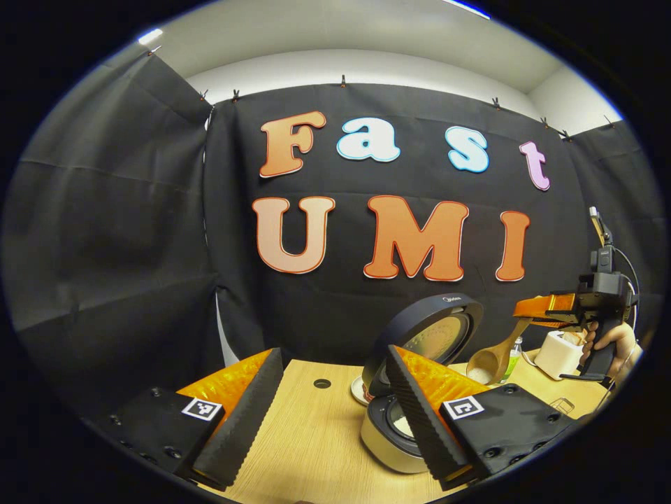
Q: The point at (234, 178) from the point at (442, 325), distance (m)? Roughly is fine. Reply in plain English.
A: Just about 1.02 m.
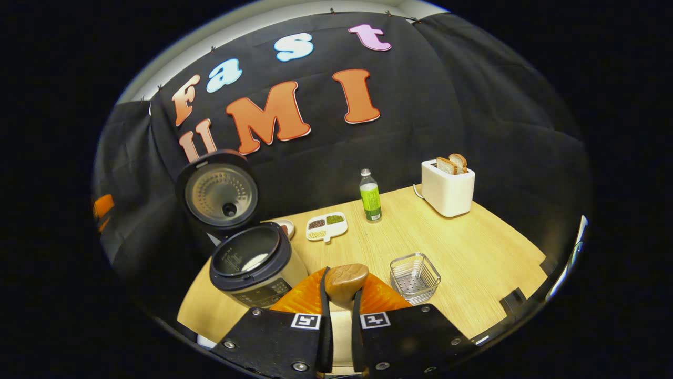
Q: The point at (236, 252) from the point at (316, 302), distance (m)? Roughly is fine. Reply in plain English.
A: Just about 0.44 m.
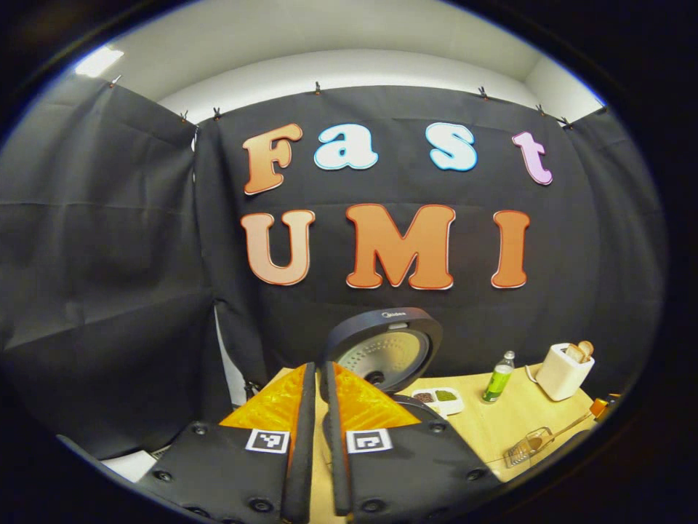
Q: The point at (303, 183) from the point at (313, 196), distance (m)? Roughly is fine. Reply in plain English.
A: Just about 0.08 m.
